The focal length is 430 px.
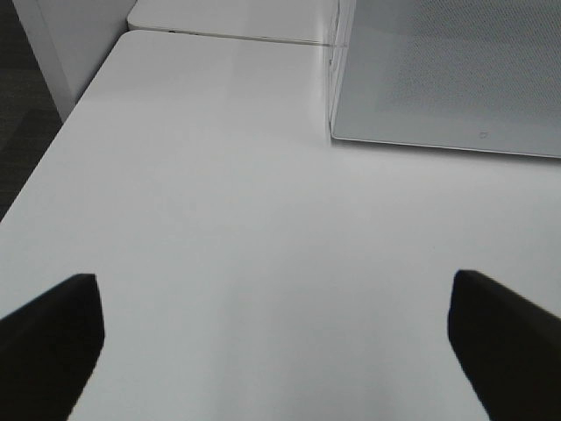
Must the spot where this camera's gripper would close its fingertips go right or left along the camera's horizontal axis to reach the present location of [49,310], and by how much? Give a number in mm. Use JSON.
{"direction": "left", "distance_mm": 50}

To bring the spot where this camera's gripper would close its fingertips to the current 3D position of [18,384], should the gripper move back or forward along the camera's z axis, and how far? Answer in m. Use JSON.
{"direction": "back", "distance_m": 0.037}

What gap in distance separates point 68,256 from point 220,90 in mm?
300

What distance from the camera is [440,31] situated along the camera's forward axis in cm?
40.9

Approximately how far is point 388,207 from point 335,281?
0.113 m

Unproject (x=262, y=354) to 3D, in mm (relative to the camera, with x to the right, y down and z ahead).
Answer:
(-13, 133, 355)

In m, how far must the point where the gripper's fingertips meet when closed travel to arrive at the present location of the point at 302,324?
0.268

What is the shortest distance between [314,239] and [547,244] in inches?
9.28

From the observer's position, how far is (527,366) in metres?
0.089

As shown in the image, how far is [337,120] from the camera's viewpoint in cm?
49.7

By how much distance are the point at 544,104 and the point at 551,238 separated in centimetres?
14.0

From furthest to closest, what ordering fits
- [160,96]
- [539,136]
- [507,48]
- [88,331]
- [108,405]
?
[160,96] → [539,136] → [507,48] → [108,405] → [88,331]

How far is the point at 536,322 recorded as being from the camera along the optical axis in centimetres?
9.0

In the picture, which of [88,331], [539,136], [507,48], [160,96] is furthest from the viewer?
[160,96]

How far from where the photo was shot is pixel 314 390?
0.337 meters

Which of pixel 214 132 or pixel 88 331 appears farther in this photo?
pixel 214 132

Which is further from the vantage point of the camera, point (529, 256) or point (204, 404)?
point (529, 256)

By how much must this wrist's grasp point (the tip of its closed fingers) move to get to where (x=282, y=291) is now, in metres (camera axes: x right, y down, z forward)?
(0.004, 0.060, 0.274)

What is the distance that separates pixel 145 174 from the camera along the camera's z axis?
488mm

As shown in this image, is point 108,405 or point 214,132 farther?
point 214,132

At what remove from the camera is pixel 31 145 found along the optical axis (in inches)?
62.33

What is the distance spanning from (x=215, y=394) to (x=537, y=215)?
37.5cm

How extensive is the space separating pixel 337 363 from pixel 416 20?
0.312 metres

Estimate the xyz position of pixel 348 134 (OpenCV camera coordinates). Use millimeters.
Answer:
(82, -67, 511)

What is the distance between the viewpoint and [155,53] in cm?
66.1

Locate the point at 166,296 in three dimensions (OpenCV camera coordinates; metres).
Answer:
(-0.100, 0.093, 0.388)

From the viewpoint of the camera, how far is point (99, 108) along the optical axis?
566 mm
